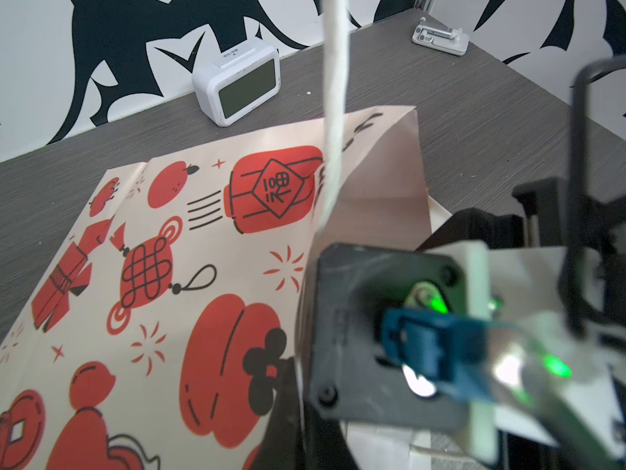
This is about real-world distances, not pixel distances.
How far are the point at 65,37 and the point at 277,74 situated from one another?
0.290m

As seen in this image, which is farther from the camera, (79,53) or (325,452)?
(79,53)

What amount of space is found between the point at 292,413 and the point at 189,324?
0.317 ft

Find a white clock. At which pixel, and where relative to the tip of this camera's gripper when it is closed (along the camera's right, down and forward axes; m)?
[236,87], offset (-0.107, -0.250, 0.277)

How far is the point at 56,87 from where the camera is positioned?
0.354m

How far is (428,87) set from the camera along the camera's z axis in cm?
48.9

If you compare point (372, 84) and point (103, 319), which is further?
point (372, 84)

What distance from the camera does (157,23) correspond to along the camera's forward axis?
37.4cm

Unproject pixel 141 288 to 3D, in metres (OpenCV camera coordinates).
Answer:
(-0.115, 0.033, 0.171)

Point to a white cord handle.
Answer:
(336, 102)

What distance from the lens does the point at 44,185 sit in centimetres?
33.9

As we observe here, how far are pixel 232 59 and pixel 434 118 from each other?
1.110 ft

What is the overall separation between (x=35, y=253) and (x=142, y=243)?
0.763 ft

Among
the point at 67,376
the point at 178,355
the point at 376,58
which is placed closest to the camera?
the point at 178,355

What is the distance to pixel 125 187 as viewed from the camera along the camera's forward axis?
0.782ft

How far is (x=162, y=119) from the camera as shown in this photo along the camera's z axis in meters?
0.409

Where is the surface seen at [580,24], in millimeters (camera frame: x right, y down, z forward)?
(480, -354, 478)

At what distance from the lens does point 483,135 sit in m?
0.442

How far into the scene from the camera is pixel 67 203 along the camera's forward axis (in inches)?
12.99
